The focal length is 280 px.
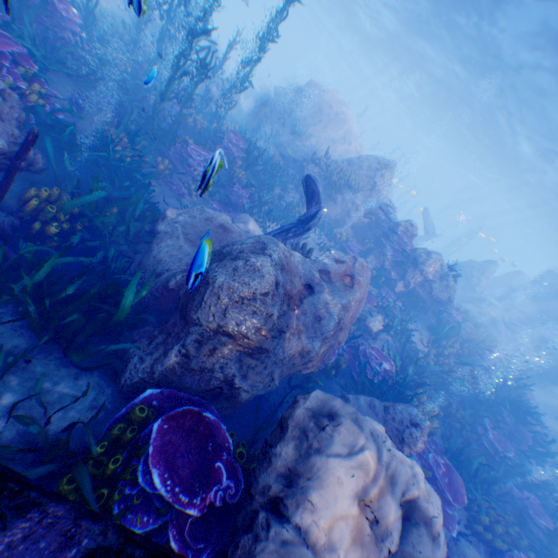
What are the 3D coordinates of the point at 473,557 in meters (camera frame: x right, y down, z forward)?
(4.46, 6.38, 6.39)

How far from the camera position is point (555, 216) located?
99.6ft

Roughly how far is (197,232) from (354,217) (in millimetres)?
8274

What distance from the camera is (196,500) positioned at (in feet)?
9.02

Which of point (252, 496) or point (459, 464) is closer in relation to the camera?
point (252, 496)

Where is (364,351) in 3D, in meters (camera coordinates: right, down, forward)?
(2.59, 2.19, 8.40)

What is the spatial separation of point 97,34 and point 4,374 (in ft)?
37.0

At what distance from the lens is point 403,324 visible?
431 inches

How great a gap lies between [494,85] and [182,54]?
889 inches

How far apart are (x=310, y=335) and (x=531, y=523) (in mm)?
8849

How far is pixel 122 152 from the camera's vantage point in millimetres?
7238

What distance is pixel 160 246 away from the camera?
604 cm

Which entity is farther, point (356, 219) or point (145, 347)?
point (356, 219)

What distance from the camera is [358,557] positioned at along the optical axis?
8.98 feet

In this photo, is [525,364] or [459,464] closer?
[459,464]

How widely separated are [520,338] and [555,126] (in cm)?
1367

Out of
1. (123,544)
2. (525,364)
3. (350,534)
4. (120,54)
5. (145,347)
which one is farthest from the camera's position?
(525,364)

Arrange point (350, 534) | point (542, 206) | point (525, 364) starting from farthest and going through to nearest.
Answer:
point (542, 206)
point (525, 364)
point (350, 534)

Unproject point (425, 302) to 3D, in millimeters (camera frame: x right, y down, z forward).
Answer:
(6261, 1022, 11891)

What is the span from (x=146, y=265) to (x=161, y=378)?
2783 millimetres

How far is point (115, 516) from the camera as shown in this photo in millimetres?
2535

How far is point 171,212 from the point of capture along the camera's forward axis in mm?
6660

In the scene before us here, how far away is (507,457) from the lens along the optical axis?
9.09 meters
